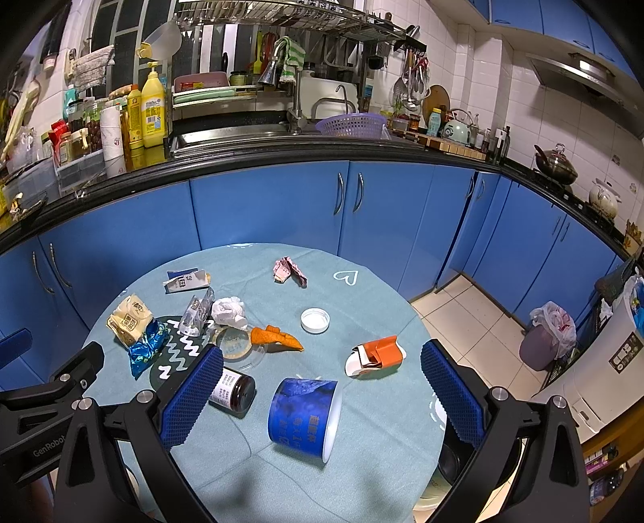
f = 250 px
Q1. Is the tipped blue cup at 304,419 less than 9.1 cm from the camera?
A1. nope

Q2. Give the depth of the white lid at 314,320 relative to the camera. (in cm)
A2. The white lid at 314,320 sits about 35.0 cm away.

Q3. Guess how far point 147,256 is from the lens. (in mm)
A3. 426 mm from the camera.

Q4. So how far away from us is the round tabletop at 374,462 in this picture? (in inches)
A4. About 7.9 in.

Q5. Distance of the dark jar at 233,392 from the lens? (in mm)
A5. About 216 mm from the camera.

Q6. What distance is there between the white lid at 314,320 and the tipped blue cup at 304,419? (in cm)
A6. Roughly 18.1 cm.

